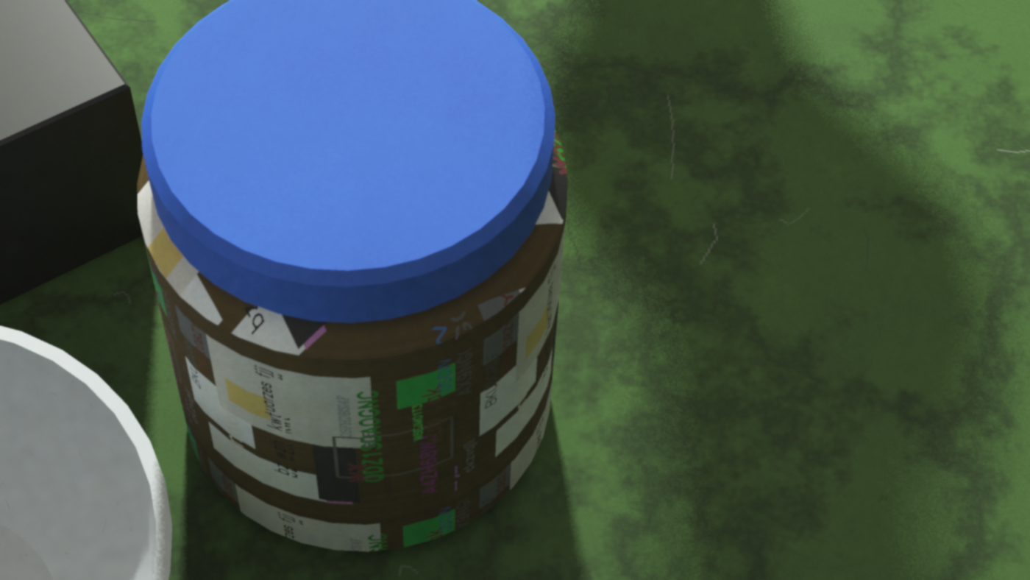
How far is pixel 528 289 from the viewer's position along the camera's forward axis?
0.340 meters

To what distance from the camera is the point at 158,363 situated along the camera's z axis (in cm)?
42.1

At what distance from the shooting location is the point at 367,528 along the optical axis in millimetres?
381

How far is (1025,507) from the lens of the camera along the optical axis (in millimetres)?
406

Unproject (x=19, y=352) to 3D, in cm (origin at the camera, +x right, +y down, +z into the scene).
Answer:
(-10.2, 1.3, 37.9)

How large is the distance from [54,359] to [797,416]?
16.4cm

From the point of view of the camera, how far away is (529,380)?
37.0cm

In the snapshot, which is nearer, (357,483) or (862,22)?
(357,483)

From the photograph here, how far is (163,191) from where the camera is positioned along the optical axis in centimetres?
32.5

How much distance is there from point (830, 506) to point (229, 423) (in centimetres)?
13.4

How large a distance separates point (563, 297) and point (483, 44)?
4.06 inches

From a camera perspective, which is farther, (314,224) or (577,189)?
(577,189)

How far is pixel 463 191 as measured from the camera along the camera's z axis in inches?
12.81

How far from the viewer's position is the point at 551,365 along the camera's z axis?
1.278 feet

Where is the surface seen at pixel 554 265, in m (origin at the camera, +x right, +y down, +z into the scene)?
(0.007, -0.005, 0.351)

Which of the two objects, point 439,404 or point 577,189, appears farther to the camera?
point 577,189

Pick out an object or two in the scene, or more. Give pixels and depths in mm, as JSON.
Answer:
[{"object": "jar", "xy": [357, 260], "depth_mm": 316}]

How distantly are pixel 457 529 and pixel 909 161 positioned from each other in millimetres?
153
